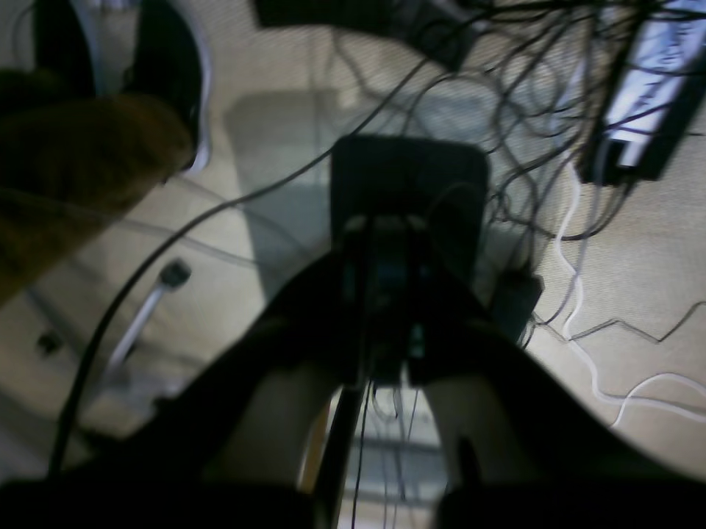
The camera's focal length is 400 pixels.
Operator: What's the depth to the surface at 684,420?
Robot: 963 mm
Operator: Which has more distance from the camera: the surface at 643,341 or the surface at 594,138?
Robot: the surface at 643,341
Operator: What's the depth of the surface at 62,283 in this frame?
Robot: 1209 mm
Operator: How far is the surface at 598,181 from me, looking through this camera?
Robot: 636 mm
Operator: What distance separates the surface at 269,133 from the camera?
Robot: 796 mm
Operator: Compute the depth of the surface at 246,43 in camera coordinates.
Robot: 704 mm
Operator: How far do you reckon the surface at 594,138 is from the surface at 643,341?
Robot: 540 mm
